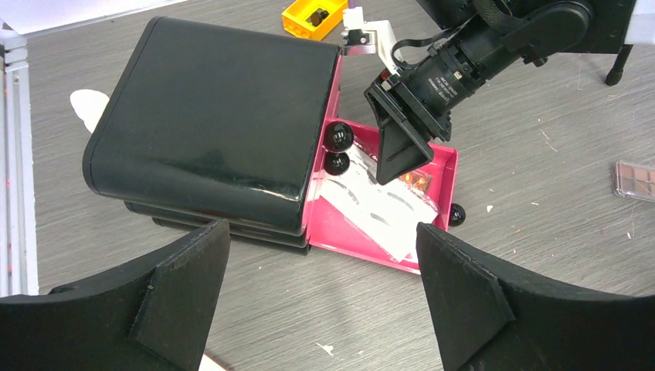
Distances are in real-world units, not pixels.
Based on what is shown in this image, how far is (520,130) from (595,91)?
0.15 m

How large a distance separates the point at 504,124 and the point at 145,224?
0.53m

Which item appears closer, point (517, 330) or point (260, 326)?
point (517, 330)

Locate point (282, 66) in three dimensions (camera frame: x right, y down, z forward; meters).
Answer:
(-0.041, -0.111, 0.305)

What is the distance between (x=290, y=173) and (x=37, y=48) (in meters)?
0.56

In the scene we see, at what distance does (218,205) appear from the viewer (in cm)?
27.3

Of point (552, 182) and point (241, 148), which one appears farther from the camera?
point (552, 182)

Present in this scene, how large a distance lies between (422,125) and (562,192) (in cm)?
26.4

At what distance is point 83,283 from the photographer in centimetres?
7.9

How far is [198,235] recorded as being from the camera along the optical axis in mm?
119

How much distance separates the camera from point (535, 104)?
1.671ft

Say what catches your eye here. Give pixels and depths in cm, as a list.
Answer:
- black drawer knobs [337,149]: 31.3 cm
- brown palette [636,180]: 46.2 cm

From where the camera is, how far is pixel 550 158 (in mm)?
479

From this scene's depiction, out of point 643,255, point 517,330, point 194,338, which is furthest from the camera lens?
point 643,255

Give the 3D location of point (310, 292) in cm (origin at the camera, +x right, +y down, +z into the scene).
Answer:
(-2.0, 13.0, 41.5)

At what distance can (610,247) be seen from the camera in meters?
0.43

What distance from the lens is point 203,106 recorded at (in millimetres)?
289

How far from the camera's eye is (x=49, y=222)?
44.2cm
